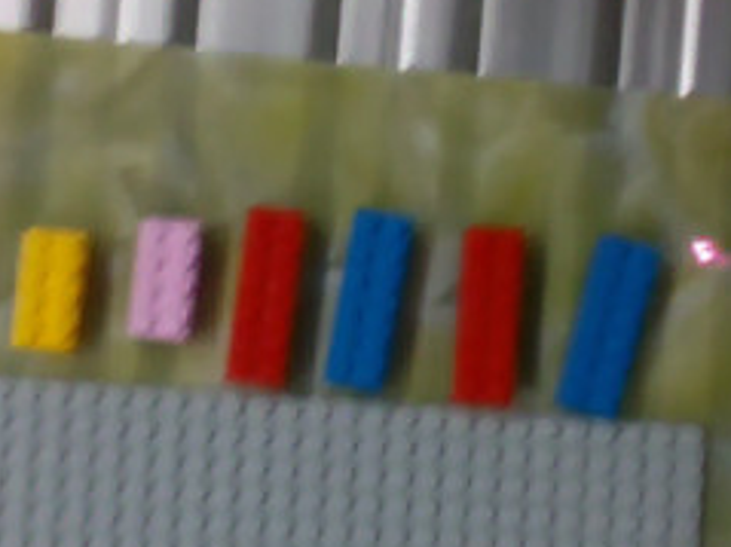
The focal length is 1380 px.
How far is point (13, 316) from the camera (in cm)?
37.7
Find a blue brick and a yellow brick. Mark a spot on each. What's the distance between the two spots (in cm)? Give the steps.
Blue brick: pixel (380, 230), depth ≈ 37.3 cm
Yellow brick: pixel (53, 258), depth ≈ 37.0 cm
Difference across the image ≈ 8.8 cm
Depth difference = 37.3 − 37.0 = 0.3 cm
Total distance = √(difference across the image² + depth difference²) = √(8.8² + 0.3²) = 8.8 cm
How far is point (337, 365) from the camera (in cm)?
37.2
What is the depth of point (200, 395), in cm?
37.8
